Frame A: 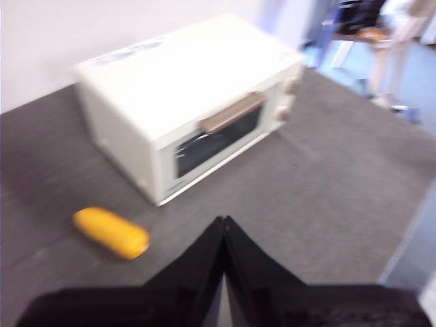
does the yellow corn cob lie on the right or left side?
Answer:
left
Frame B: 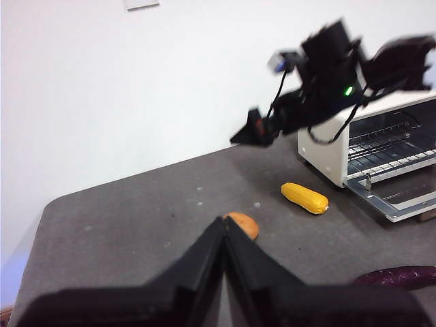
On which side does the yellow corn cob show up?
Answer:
right
